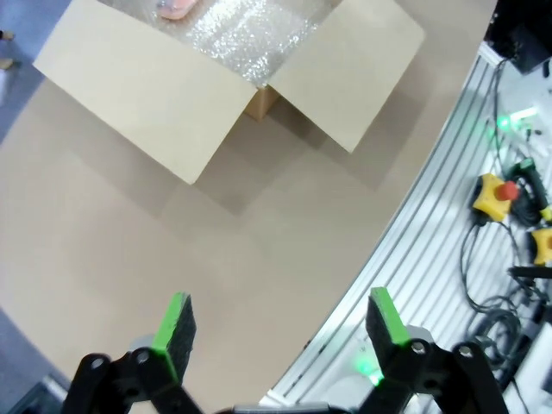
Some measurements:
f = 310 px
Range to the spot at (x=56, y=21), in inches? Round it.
Around 47 inches.
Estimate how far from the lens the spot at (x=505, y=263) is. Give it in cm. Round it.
Estimated at 58 centimeters.
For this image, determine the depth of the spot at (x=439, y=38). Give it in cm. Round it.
That's 45 centimeters.
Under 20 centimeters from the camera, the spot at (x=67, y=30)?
No.
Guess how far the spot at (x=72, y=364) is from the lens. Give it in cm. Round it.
Its depth is about 36 centimeters.
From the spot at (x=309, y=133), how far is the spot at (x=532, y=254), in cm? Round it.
It's about 66 centimeters.
